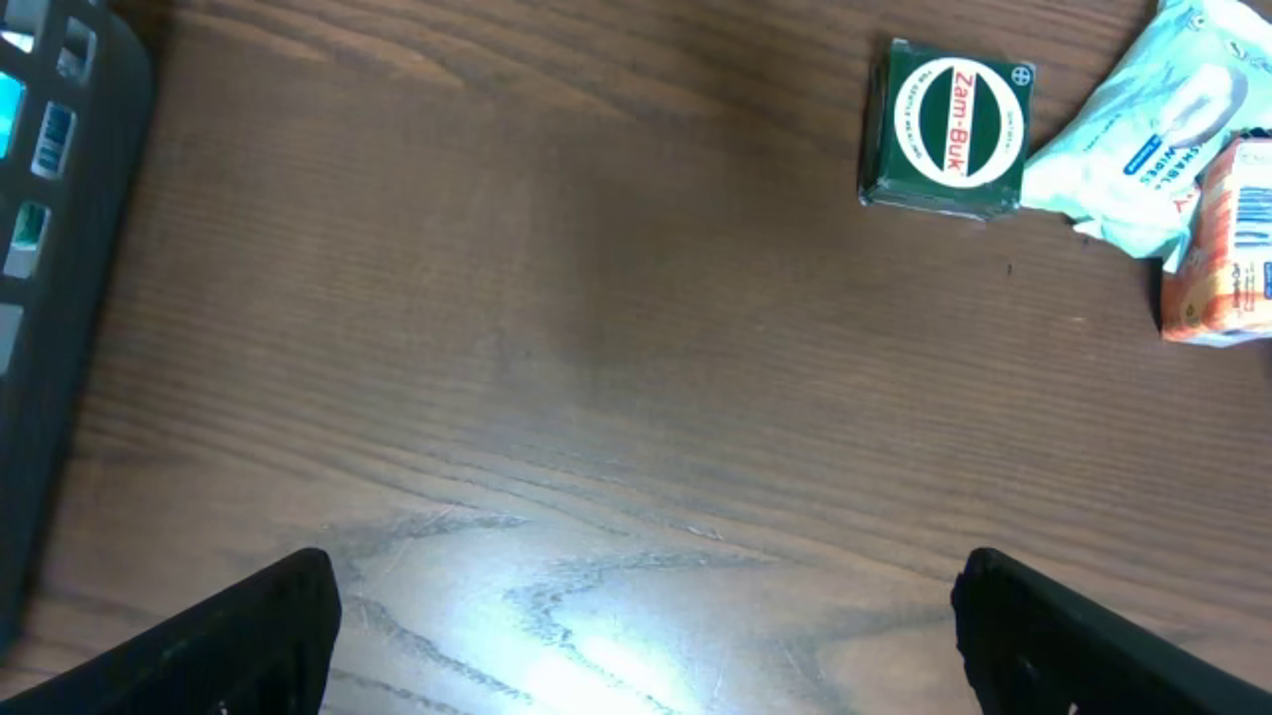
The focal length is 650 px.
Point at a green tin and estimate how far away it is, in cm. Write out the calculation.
Location: (947, 116)
Edge pixels: (936, 211), (956, 57)
Span in the image = sqrt((956 - 936)^2 + (211 - 57)^2) = 155 px
Physical span ≈ 6.3 cm
Distance from the camera = focal length * physical span / span in the image = 650 * 6.3 / 155 = 26.4 cm
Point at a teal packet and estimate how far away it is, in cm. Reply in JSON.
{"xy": [1185, 90], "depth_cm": 26.4}
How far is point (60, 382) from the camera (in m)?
0.26
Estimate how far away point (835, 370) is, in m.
0.28
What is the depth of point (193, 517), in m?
0.27
